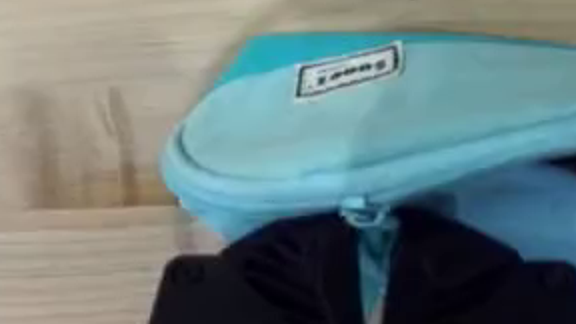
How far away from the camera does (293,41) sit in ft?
0.79

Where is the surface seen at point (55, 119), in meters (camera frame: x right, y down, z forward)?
(-0.087, -0.016, 0.288)

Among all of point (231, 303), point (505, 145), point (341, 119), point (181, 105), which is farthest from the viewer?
point (181, 105)

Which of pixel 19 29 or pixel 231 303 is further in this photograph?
pixel 19 29

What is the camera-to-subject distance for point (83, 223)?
0.29 metres

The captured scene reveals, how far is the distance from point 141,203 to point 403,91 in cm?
12.4

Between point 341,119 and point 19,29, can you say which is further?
point 19,29

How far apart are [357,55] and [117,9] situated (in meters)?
0.10

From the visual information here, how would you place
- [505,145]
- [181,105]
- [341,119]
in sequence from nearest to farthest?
[505,145] → [341,119] → [181,105]

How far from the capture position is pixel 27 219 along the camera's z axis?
294 mm

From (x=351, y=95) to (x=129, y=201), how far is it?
11.3 centimetres

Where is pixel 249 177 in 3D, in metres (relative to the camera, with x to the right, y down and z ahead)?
(-0.010, 0.004, 0.200)

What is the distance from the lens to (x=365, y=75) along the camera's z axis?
215mm

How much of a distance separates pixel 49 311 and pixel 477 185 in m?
0.19

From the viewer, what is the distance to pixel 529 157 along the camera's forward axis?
0.18 meters

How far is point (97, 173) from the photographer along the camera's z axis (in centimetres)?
28.7

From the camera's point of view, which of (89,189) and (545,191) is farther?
(89,189)

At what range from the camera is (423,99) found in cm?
20.0

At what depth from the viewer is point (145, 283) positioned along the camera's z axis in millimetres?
288

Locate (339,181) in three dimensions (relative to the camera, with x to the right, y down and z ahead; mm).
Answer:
(13, 5, 189)

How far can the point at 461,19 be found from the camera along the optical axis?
0.25 metres

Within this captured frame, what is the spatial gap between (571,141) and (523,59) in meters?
0.03
